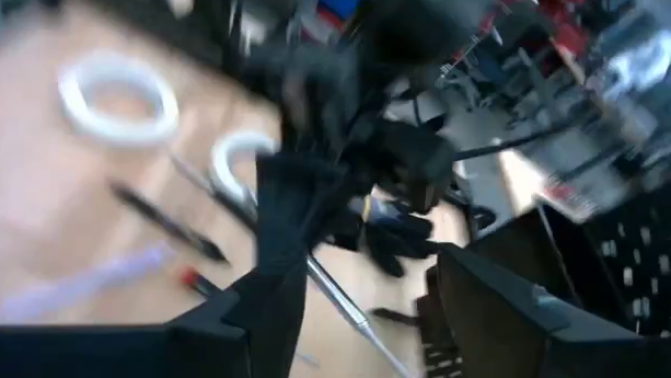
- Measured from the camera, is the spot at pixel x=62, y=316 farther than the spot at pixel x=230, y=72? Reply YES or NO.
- NO
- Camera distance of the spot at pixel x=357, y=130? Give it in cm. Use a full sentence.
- The range from the camera to the spot at pixel x=357, y=130 is 21.7 cm.
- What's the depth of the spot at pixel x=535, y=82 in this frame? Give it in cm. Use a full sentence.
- From the look of it, the spot at pixel x=535, y=82 is 355.2 cm from the camera.
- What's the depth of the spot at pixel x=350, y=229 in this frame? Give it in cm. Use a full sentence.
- Seen from the camera, the spot at pixel x=350, y=229 lies at a depth of 24.5 cm.
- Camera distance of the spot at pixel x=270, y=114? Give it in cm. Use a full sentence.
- The depth of the spot at pixel x=270, y=114 is 54.2 cm.
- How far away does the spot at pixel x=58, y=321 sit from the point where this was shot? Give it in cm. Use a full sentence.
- The distance between the lens and the spot at pixel x=58, y=321 is 27.2 cm.
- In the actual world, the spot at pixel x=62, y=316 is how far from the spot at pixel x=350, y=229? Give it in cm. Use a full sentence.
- The 3D distance between the spot at pixel x=62, y=316 and the spot at pixel x=350, y=229 comes to 23.7 cm.
